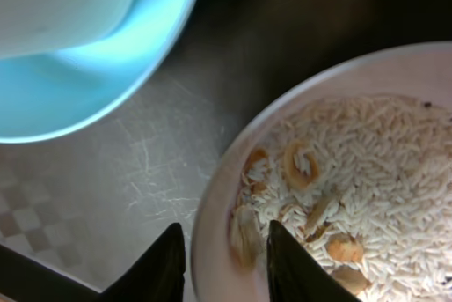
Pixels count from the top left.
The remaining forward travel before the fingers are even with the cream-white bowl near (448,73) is 2.1cm.
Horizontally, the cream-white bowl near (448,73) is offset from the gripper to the right.
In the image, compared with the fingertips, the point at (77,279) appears lower.
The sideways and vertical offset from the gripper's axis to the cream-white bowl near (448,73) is 7.4cm to the right and 5.3cm up.
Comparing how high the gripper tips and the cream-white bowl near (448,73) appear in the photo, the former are lower.
